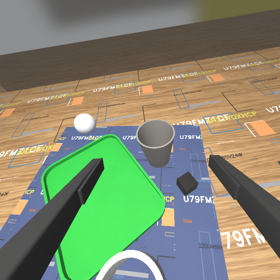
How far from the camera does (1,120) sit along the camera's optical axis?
1.808 ft

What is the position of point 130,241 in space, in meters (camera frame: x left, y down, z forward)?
(0.014, 0.164, 0.227)

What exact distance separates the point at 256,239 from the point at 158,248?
156 mm

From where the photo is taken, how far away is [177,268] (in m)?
0.204

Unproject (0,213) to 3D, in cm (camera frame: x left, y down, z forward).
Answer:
(28.6, 15.3, 31.7)

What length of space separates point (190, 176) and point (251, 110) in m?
0.296

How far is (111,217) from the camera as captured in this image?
10.43 inches

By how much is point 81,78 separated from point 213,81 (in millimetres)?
2447

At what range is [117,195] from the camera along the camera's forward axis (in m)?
0.288

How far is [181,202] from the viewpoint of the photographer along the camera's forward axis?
0.851 feet

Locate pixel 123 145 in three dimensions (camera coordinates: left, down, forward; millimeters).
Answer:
(39, 15, 357)

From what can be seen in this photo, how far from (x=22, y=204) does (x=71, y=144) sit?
0.164 metres

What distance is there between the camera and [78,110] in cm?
51.1

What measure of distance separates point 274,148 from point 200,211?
0.756 feet

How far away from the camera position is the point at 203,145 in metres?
0.329

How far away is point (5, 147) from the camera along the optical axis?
0.450 m

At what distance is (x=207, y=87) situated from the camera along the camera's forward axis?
0.476 m
